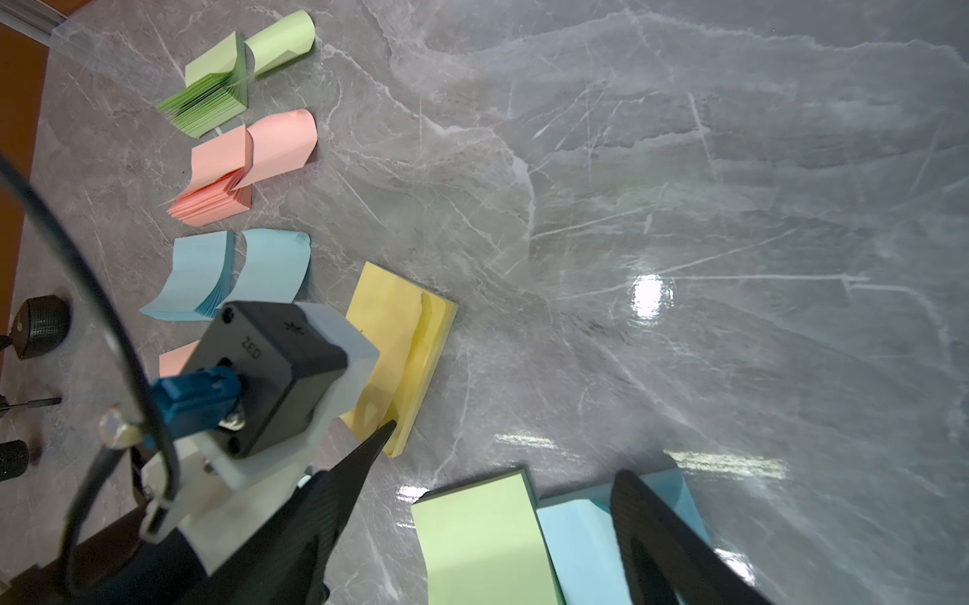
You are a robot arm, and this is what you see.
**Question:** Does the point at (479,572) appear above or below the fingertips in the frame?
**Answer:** The point at (479,572) appears below the fingertips in the frame.

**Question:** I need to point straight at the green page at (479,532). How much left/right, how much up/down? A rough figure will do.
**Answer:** The horizontal and vertical correction to target the green page at (479,532) is 2 mm right and 118 mm down.

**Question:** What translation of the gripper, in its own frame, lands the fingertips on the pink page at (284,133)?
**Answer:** The hand-frame displacement from the fingertips to the pink page at (284,133) is 169 mm left, 74 mm up and 260 mm forward.

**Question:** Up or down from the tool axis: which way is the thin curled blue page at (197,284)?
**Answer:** To aim directly at the thin curled blue page at (197,284), the end effector must shift, in its own frame, down.

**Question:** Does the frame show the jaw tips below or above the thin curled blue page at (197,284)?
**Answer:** In the frame, the jaw tips are below the thin curled blue page at (197,284).

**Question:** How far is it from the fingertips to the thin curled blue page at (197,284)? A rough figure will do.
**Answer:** Straight-line range from the fingertips to the thin curled blue page at (197,284): 336 mm.

